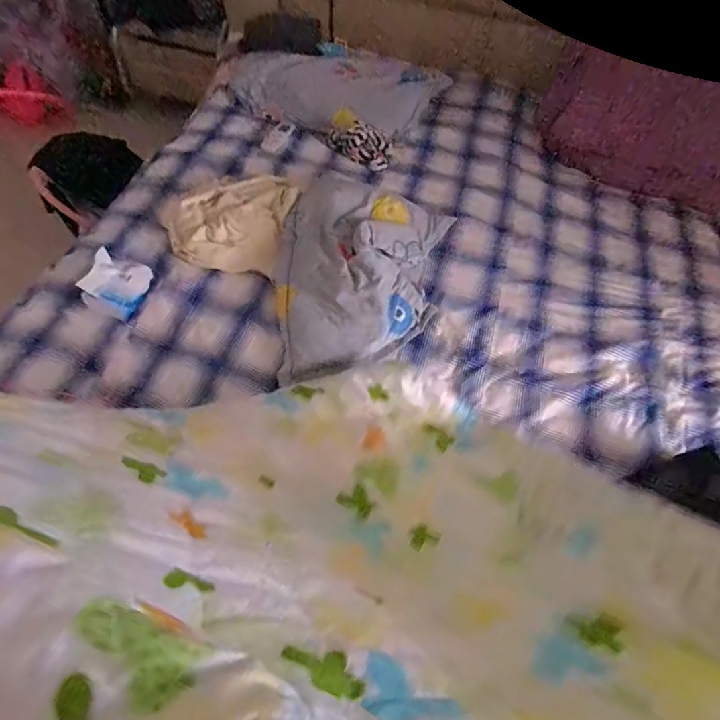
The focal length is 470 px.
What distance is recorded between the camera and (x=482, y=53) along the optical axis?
64.85 inches

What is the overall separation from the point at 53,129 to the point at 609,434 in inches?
100.16

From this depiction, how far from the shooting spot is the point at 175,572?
16.76 inches

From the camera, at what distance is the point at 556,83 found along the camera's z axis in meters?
1.53

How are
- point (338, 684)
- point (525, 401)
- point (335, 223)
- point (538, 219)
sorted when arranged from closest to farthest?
point (338, 684), point (525, 401), point (335, 223), point (538, 219)

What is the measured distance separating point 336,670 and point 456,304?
897 millimetres

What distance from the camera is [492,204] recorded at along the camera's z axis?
1.39m

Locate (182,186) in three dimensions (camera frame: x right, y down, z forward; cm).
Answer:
(-46.6, -45.7, 122.5)

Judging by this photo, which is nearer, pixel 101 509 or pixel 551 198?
pixel 101 509

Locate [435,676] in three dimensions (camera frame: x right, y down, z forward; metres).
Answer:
(0.064, 0.268, 0.395)

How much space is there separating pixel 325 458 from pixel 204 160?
38.28 inches

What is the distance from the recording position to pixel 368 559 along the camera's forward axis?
1.969ft

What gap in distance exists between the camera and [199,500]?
57.2 centimetres

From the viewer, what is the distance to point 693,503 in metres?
0.88

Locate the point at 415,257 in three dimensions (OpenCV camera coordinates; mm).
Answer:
(139, -259, 1173)

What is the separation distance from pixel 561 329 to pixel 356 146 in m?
0.80

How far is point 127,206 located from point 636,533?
1309mm

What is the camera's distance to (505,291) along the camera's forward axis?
118.1 centimetres

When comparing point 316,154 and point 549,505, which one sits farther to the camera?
point 316,154

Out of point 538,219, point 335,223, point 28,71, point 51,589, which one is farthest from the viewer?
point 28,71

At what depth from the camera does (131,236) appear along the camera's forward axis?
1183 mm

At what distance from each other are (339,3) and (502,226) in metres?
1.13

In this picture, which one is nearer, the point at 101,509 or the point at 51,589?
the point at 51,589
